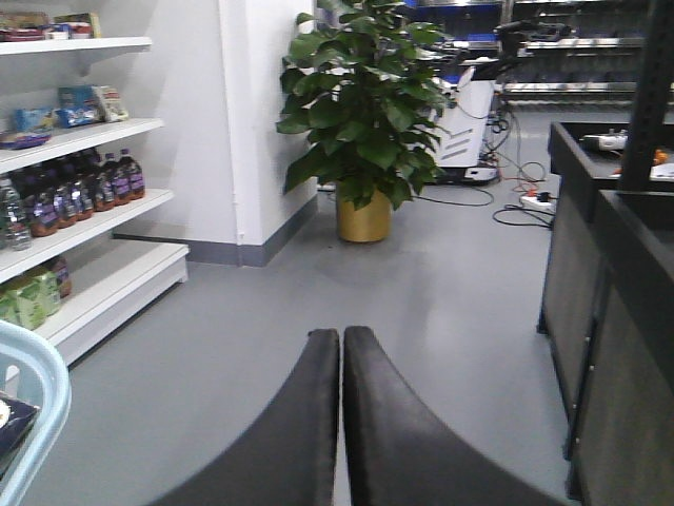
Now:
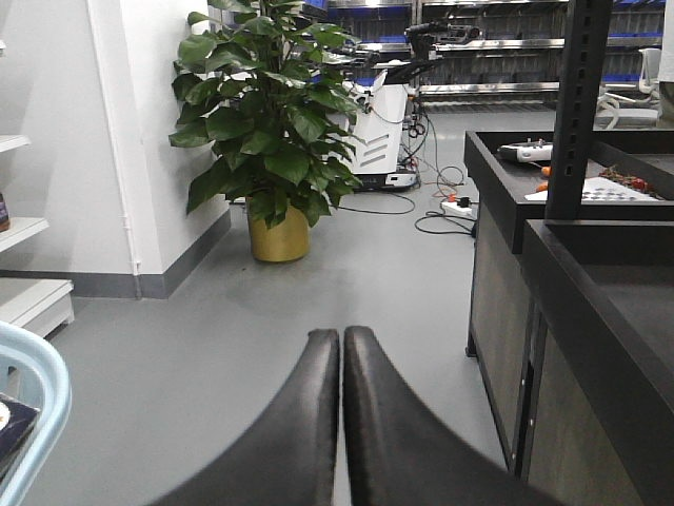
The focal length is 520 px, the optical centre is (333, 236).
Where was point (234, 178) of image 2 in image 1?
[328, 163]
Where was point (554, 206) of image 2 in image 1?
[626, 178]
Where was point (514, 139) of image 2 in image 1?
[598, 130]
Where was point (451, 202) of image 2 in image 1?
[530, 197]
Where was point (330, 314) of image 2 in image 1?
[408, 289]
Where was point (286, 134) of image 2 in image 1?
[377, 124]
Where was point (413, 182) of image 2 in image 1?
[493, 177]
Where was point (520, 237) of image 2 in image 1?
[593, 207]
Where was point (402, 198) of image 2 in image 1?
[481, 191]
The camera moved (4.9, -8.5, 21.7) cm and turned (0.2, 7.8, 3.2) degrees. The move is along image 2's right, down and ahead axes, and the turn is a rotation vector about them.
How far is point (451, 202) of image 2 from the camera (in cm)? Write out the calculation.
Same point in image 1: (530, 197)
Lens distortion: small
Corrected for the turn = (530, 197) rotated by (-0.2, -7.8, -3.2) degrees = (450, 192)
Shift in y = 192 - 202 = -10 px
Pixels from centre = 192 - 236 = -44 px
Depth = (focal length * move down - pixels from centre * move ahead) / shift = (520 * (-8.5) - (-44) * 21.7) / (-10) = (-4420 - (-954.8)) / (-10) = -3465.2 / (-10) = 346.5 cm
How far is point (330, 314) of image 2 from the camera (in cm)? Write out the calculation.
Same point in image 1: (408, 289)
Lens distortion: small
Corrected for the turn = (408, 289) rotated by (-0.2, -7.8, -3.2) degrees = (340, 288)
Shift in y = 288 - 314 = -26 px
Pixels from centre = 288 - 236 = 52 px
Depth = (focal length * move down - pixels from centre * move ahead) / shift = (520 * (-8.5) - 52 * 21.7) / (-26) = (-4420 - 1128.4) / (-26) = -5548.4 / (-26) = 213.4 cm
